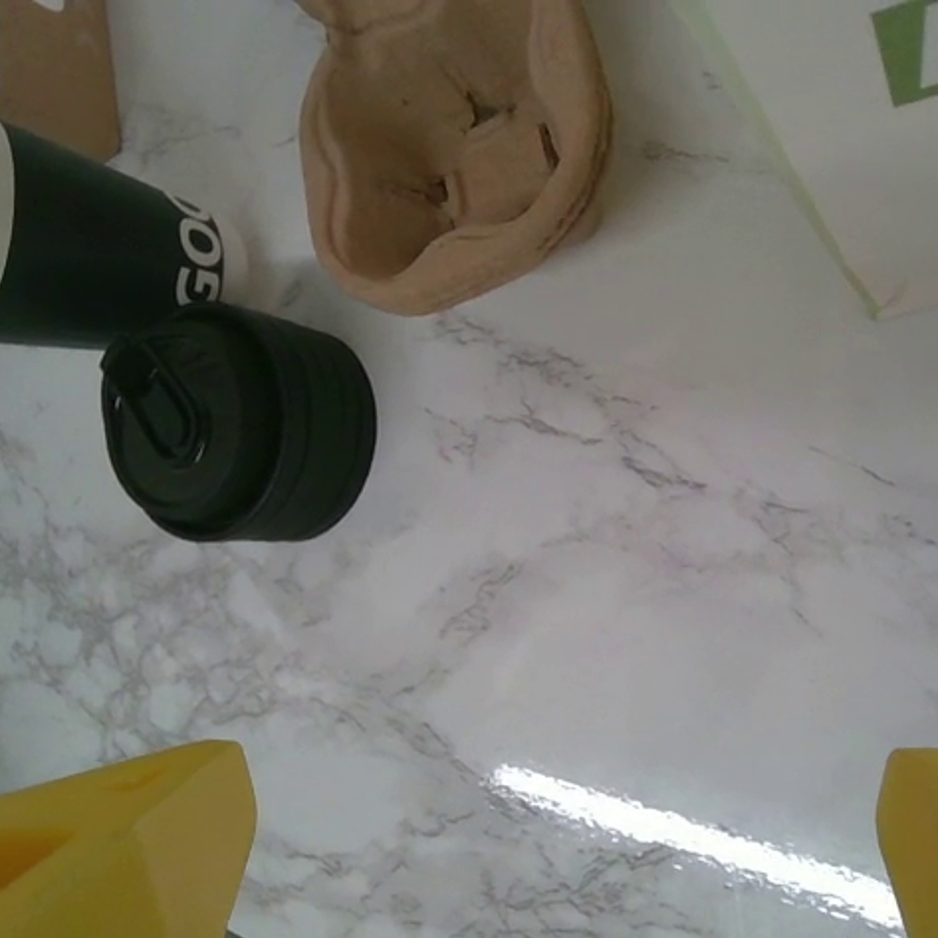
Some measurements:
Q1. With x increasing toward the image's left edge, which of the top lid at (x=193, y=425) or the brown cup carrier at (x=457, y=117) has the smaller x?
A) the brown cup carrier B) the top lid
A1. A

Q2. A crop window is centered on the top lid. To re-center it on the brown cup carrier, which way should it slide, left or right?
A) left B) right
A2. B

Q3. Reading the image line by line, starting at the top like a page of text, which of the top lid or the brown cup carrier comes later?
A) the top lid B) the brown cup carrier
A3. A

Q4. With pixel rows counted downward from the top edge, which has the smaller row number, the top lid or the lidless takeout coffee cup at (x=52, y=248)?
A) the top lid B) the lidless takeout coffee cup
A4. B

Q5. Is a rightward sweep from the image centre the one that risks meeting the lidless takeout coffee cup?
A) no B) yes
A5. A

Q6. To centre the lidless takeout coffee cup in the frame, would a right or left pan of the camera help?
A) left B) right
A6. A

